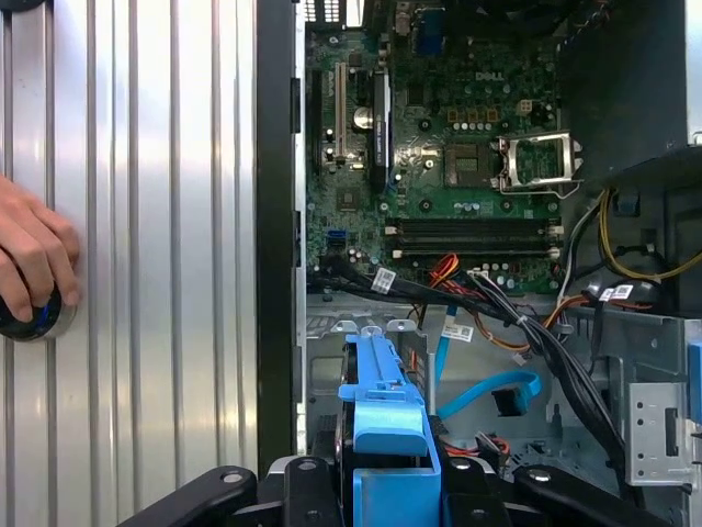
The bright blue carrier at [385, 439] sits 108 millimetres from the camera.
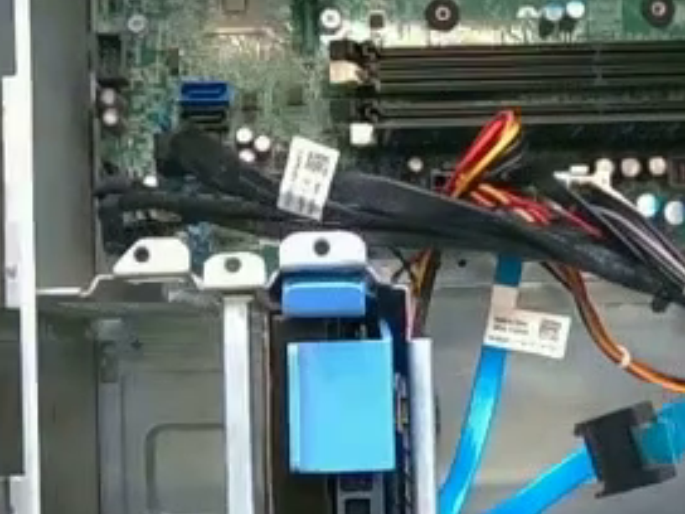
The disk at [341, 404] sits 199 millimetres from the camera.
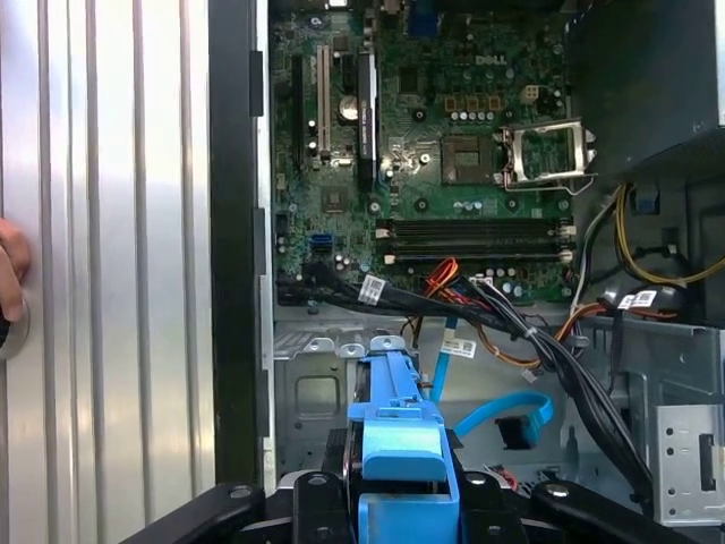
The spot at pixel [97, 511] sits 375 millimetres from the camera.
